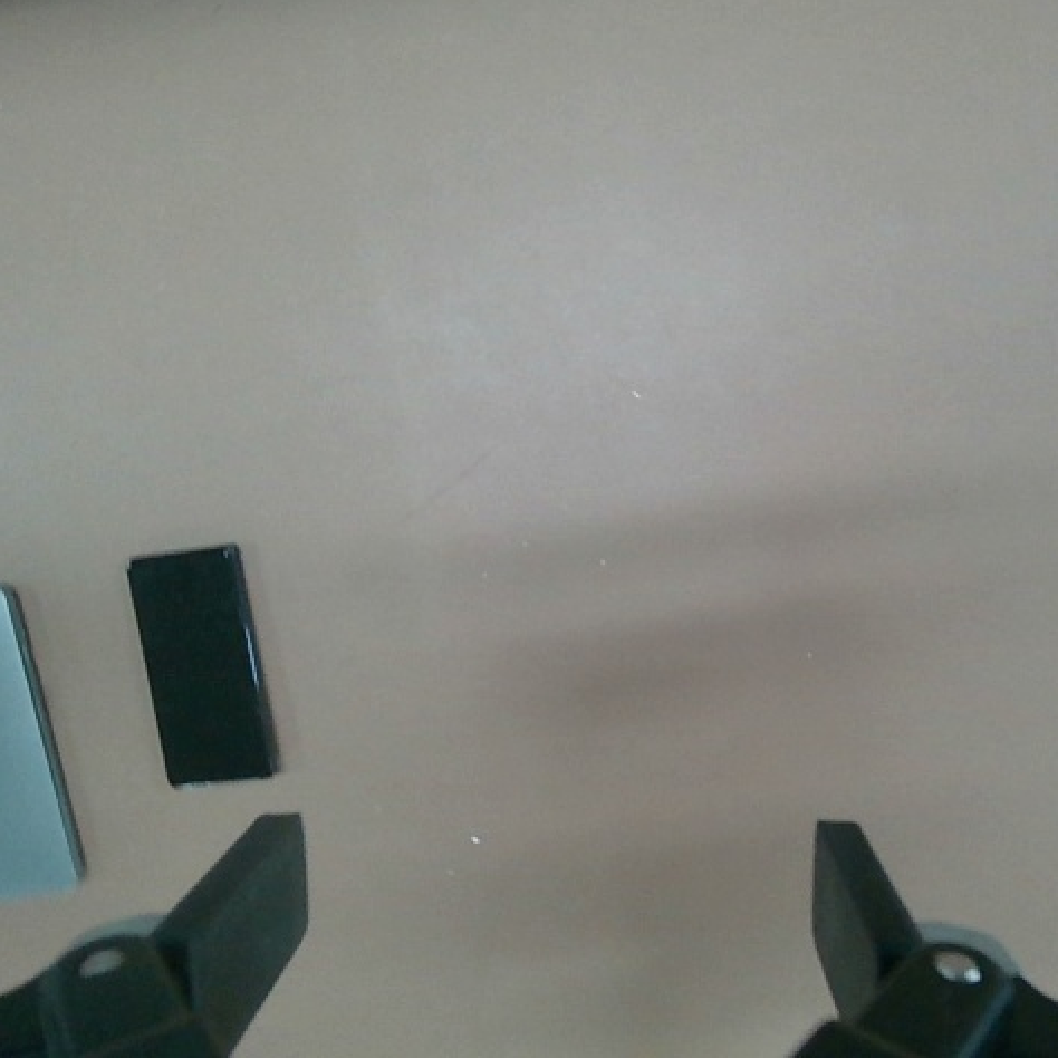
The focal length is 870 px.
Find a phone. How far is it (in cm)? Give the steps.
Position in the image: (204, 664)
Endpoints: (181, 551), (227, 781)
Apparent size = √((227 - 181)² + (781 - 551)²) = 235 px
Actual size ≈ 15.6 cm
Distance from the camera = focal length × actual size / apparent size = 870 × 15.6 / 235 = 57.8 cm
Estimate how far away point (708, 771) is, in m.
0.574
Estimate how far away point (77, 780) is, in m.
0.579
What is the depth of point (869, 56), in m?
0.518
